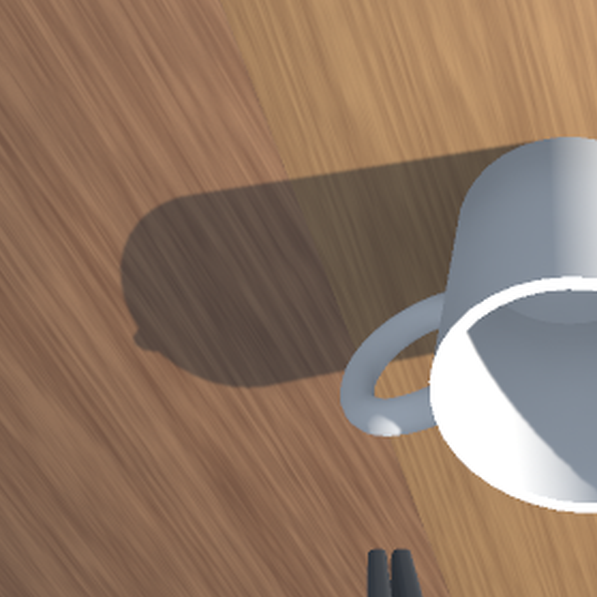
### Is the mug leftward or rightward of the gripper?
right

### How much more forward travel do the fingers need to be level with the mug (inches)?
5.3 in

